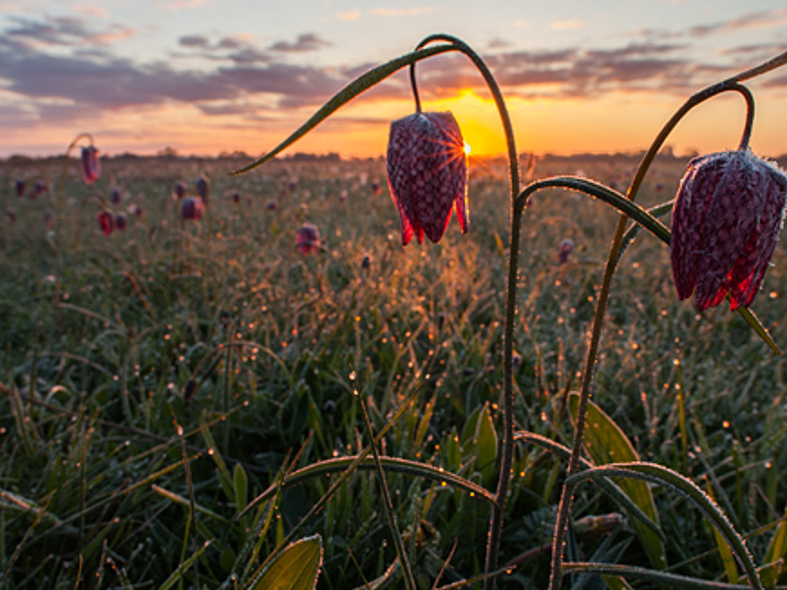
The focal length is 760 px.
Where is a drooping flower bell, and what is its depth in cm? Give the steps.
Pixel: (726, 227)
Edges: (701, 312), (748, 149)
Size in pixels = sqrt((748 - 701)^2 + (312 - 149)^2) = 170 px
True size: about 3.8 cm
Depth = focal length * true size / size in pixels = 760 * 3.8 / 170 = 17.0 cm
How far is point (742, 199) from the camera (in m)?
0.17
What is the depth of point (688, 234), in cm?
17.6
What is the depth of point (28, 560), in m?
0.27
